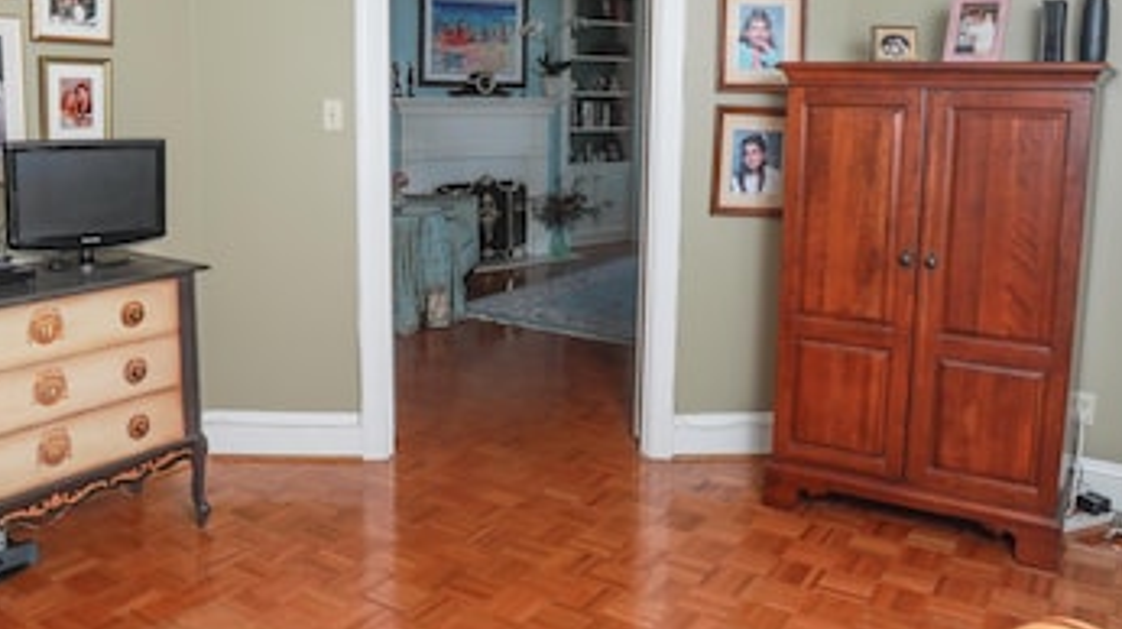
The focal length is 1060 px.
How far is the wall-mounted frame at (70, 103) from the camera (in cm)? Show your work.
Edges: (74, 58), (74, 139)
True span ≈ 26.0 cm
Span in pixels = 139 - 58 = 81 px
Depth = focal length · true span / span in pixels = 1060 · 26.0 / 81 = 340.2 cm
